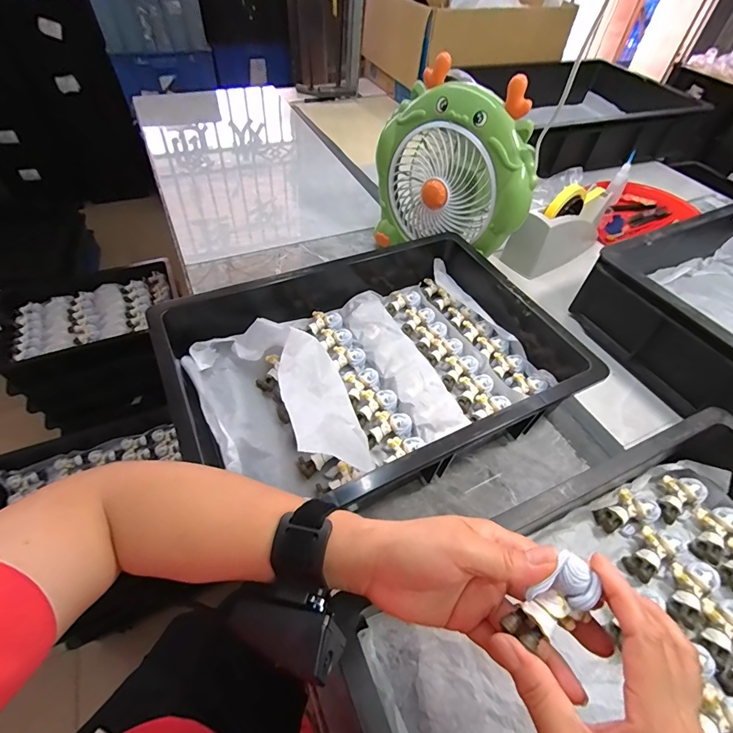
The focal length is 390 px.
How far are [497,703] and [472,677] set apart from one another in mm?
24

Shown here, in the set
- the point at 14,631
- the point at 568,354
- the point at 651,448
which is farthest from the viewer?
the point at 568,354

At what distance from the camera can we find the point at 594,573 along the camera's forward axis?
228 millimetres

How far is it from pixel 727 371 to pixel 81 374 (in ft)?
4.67

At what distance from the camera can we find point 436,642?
33.2 cm

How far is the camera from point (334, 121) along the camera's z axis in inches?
45.52

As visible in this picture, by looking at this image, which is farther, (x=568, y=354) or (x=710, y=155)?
(x=710, y=155)

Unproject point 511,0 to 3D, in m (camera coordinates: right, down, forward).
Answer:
(0.366, -0.925, 0.991)

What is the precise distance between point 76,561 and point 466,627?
0.24 meters

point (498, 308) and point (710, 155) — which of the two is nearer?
point (498, 308)

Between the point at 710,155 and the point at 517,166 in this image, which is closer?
the point at 517,166

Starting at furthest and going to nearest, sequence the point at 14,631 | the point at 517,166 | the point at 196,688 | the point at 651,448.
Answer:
the point at 517,166 → the point at 196,688 → the point at 651,448 → the point at 14,631

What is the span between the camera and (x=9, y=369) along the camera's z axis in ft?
3.51

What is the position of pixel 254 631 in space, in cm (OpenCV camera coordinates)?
(-7.0, 16.6, 24.7)

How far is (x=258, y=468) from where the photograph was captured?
386mm

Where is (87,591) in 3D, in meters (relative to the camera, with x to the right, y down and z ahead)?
(-0.175, 0.141, 0.246)

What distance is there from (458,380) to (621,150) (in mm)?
811

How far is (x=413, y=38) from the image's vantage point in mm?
1096

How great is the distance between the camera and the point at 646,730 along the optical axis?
183 mm

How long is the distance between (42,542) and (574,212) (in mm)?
770

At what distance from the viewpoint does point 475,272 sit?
0.58 m

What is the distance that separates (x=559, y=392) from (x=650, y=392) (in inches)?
8.94

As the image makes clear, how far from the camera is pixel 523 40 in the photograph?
1023mm
